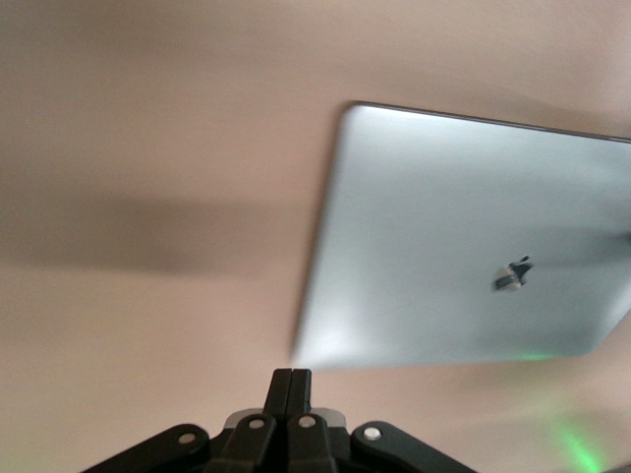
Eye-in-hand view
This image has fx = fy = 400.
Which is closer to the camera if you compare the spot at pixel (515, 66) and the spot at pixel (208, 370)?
In this photo, of the spot at pixel (515, 66) and the spot at pixel (208, 370), the one closer to the camera is the spot at pixel (515, 66).
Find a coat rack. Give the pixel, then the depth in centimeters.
I can't spot any coat rack.
